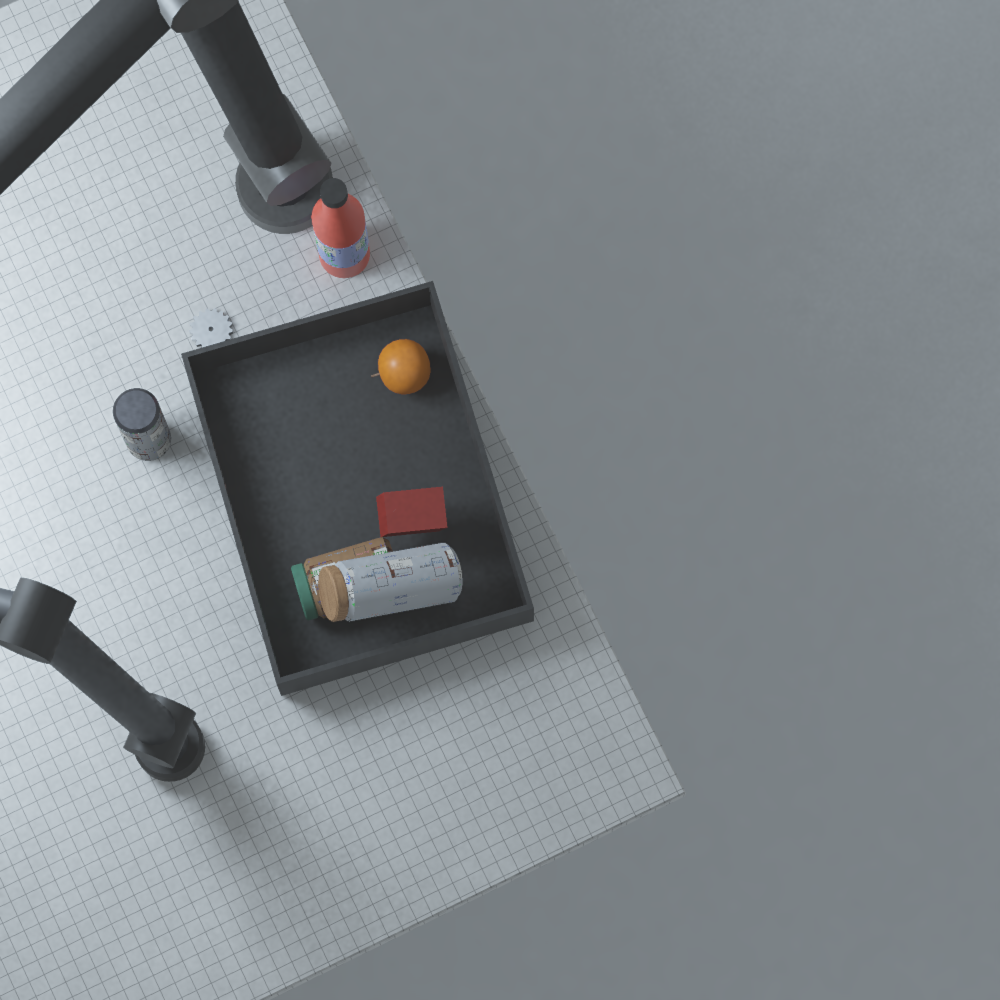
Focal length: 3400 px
distance from camera to the can @ column 142, row 424? A rough figure will do. Tell me briefly. Answer: I'd say 3.8 m.
Along the viewing direction, how far away is the gear @ column 209, row 323? A rough figure will do. Tell me briefly. Answer: 4.0 m, roughly.
closer one? the point at column 589, row 165 / the block @ column 411, row 511
Tell me briefly. Answer: The block @ column 411, row 511 is closest.
Could you check which is nearer to the camera, the point at column 766, row 323 or the jar @ column 390, row 582? Tell me briefly. Answer: That would be the jar @ column 390, row 582.
